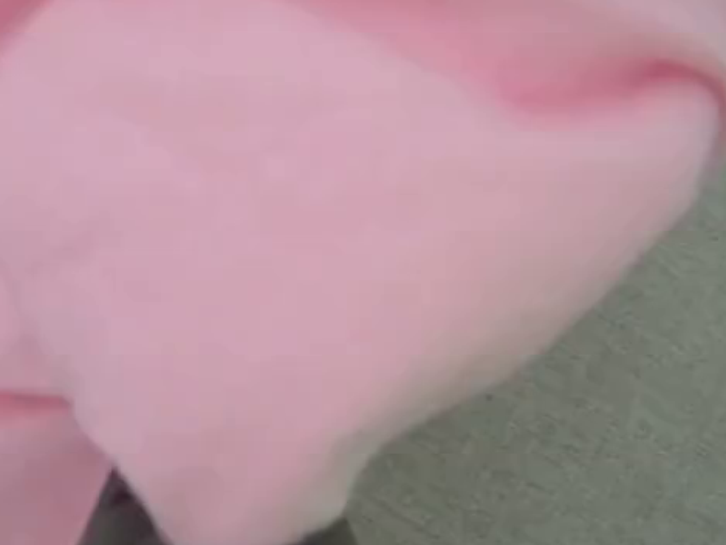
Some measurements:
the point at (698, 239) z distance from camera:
24.1 cm.
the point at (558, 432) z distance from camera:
20.7 cm.
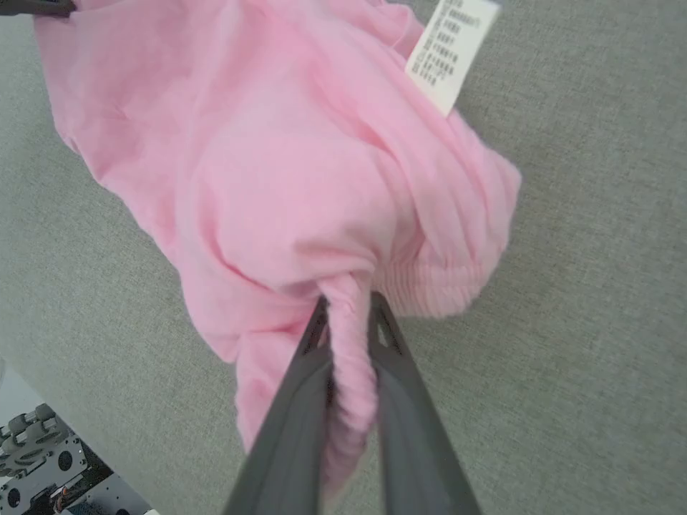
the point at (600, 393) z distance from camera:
14.0 cm.
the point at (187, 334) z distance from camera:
20.2 cm.
